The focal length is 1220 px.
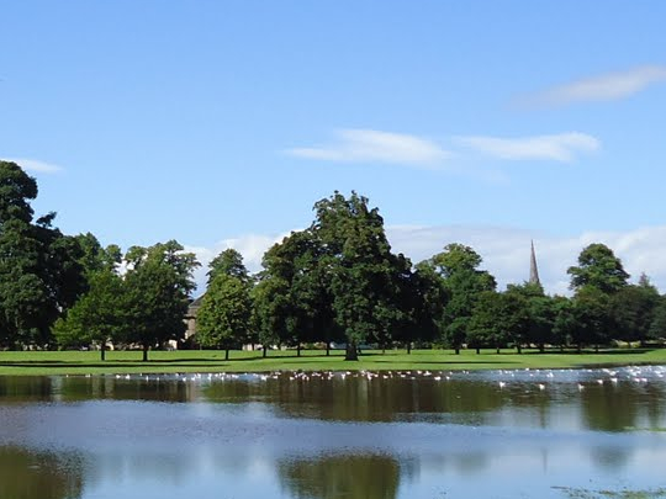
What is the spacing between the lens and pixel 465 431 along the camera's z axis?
31.7 m

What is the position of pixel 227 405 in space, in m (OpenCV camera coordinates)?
(-3.56, 5.27, 41.35)

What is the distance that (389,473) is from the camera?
73.8 ft

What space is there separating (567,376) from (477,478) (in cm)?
4638

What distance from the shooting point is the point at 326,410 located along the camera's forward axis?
3926 cm

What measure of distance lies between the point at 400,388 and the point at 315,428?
22132 mm

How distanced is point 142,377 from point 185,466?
43019 millimetres

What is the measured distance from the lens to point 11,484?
1958 centimetres

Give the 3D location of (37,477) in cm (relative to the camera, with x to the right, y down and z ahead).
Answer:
(-505, 395, 2061)

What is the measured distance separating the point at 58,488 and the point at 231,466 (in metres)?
4.61

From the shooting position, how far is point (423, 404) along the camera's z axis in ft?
140

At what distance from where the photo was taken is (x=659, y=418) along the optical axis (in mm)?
37552

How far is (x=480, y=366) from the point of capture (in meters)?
83.0

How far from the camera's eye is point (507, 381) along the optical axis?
61.3 m

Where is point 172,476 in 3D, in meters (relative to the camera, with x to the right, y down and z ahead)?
(-2.82, 4.00, 21.47)

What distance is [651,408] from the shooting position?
4212 cm

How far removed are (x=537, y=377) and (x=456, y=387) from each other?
1134 cm
